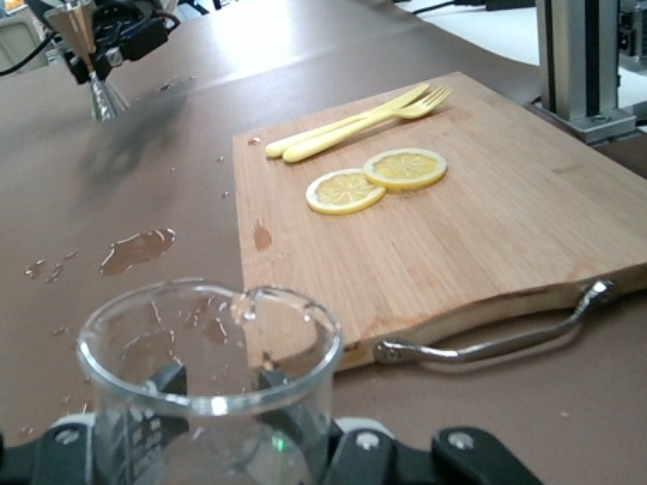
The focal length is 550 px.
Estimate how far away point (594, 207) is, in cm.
29.9
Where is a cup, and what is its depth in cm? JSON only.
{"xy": [210, 374], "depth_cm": 13.7}
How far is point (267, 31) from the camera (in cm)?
109.1
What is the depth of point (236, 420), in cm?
9.6
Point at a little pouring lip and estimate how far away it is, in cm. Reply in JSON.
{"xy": [292, 391], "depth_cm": 10.0}
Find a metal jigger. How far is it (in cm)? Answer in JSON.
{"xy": [72, 20], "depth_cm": 58.8}
